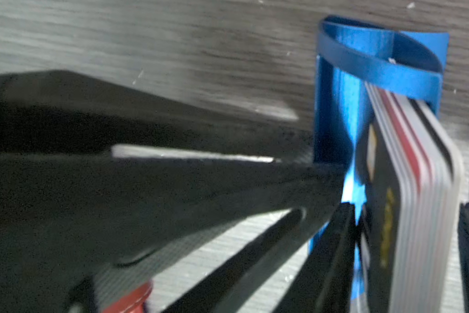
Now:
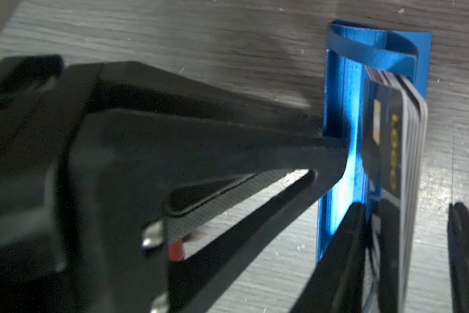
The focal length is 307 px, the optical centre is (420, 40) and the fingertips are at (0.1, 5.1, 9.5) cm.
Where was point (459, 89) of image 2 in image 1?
out of view
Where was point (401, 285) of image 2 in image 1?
out of view
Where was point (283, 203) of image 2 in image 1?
[261, 254]
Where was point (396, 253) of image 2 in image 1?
out of view
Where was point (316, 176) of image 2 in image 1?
[304, 214]
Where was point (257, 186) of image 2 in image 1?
[228, 230]
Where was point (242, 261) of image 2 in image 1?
out of view
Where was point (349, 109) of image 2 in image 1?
[345, 127]
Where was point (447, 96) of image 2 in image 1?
[465, 109]
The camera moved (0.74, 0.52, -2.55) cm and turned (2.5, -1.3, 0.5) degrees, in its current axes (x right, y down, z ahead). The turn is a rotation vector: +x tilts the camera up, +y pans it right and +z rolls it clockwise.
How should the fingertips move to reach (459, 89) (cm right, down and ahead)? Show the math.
Match in image 1: out of view, so can't triangulate
Depth by eye ~ 13.6 cm
Right of the camera ~ 1.7 cm
Down from the camera ~ 2.0 cm
From the fingertips = (right, down, depth) - fingertips = (1.7, 2.0, 13.6) - (0.1, 5.1, 9.5) = (1.6, -3.1, 4.1) cm
Between the fingers? no
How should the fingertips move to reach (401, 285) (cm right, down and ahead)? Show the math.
Match in image 1: out of view, so can't triangulate
Depth by eye ~ 7.7 cm
Right of the camera ~ -0.5 cm
Down from the camera ~ 5.7 cm
From the fingertips = (right, down, depth) - fingertips = (-0.5, 5.7, 7.7) - (0.1, 5.1, 9.5) = (-0.6, 0.6, -1.8) cm
Between the fingers? yes
